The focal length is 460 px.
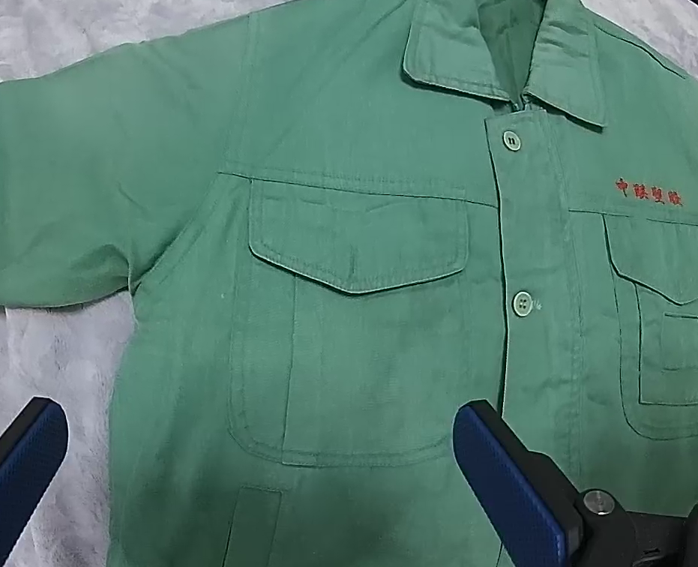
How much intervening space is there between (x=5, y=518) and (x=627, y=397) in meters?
0.316

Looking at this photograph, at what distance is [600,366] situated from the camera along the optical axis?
0.261 meters

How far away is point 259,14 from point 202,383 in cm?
25.7

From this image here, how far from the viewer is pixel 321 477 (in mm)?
226

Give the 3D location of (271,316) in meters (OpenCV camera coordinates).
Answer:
(-0.042, 0.018, 0.248)

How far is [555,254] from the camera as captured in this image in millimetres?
276

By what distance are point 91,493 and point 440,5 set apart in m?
0.397

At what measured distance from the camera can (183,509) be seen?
21.1 centimetres

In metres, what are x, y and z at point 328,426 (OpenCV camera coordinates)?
(-0.009, 0.074, 0.235)

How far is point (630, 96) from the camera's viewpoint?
311 mm

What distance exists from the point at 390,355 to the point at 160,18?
1.025 ft

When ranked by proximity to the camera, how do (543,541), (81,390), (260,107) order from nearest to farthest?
(543,541)
(81,390)
(260,107)

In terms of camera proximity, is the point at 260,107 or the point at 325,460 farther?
the point at 260,107

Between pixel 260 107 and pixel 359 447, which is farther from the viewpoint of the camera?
pixel 260 107

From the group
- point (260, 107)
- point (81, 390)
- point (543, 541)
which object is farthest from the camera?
point (260, 107)

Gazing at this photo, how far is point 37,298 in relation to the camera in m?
0.230

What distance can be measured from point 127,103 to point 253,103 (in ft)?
0.294

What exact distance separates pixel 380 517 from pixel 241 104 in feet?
0.849

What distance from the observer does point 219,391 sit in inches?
9.15

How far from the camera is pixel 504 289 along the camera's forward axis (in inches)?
10.54

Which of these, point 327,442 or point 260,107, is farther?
point 260,107

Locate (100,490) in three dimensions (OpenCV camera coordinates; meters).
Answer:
(-0.129, 0.116, 0.208)

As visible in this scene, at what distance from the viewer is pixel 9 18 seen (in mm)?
309
